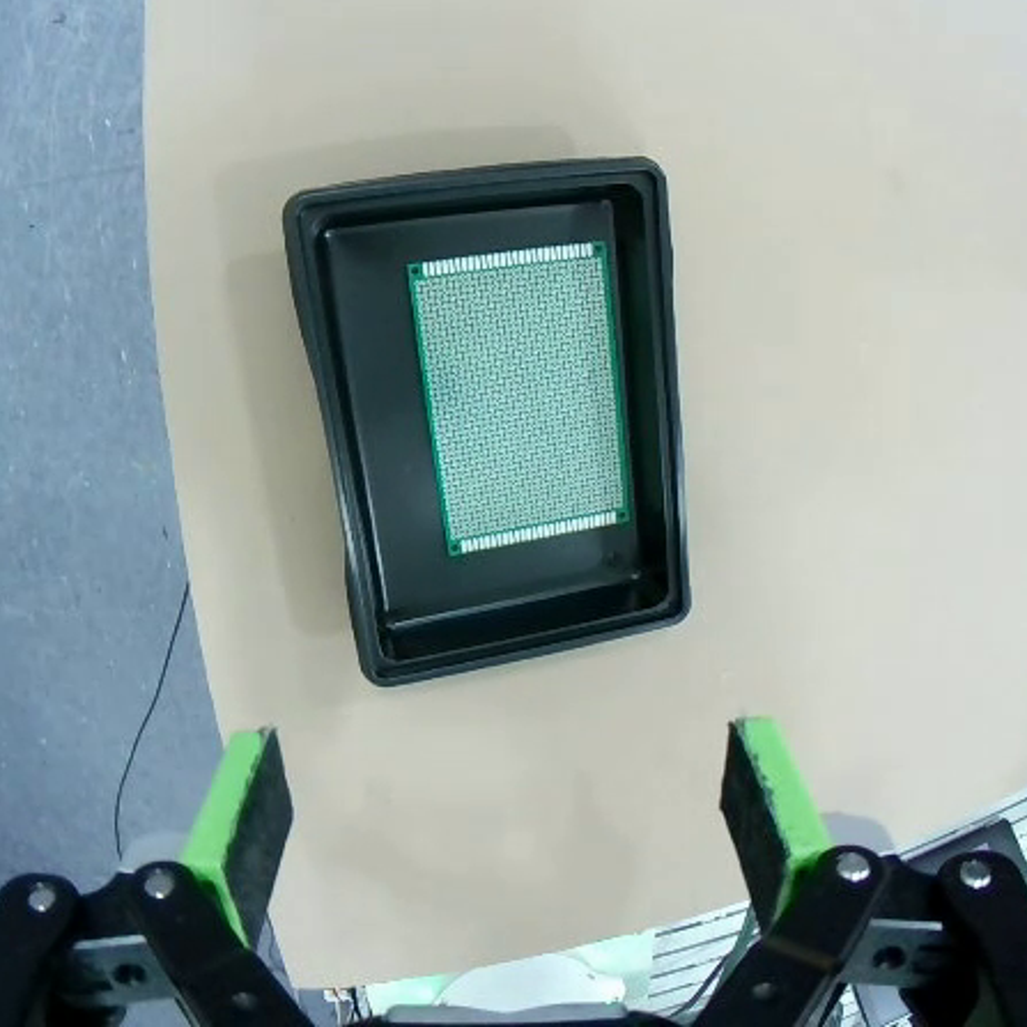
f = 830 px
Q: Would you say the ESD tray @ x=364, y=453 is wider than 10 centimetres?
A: Yes.
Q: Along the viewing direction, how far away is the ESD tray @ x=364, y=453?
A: 32.0 centimetres.
